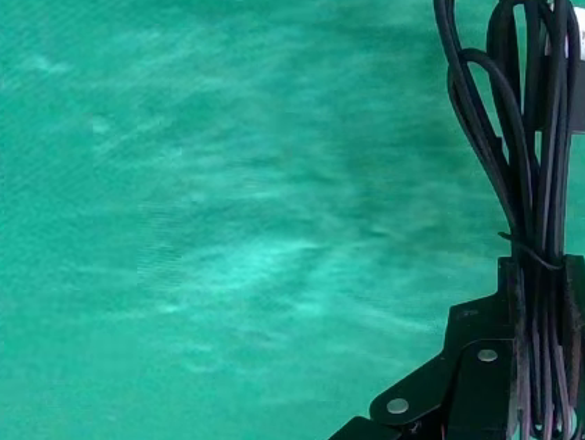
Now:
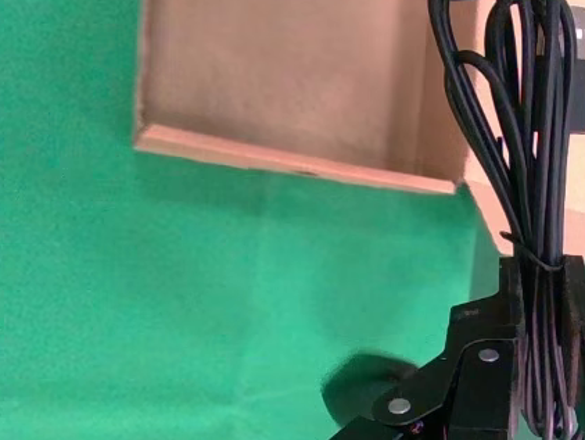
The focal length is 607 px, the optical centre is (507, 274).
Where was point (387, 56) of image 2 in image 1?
out of view
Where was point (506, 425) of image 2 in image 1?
on the gripper
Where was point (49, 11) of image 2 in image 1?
out of view
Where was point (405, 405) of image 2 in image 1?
on the gripper
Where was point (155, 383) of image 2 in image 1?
out of view
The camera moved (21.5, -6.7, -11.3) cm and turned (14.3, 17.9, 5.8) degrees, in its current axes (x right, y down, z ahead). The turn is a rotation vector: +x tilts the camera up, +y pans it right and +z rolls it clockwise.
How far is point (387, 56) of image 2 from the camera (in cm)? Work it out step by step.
Match in image 1: out of view, so can't triangulate
Depth by eye ~ 40.1 cm
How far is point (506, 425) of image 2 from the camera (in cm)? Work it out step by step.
Match in image 1: it moves with the camera, so can't triangulate
Depth by eye ~ 9.4 cm
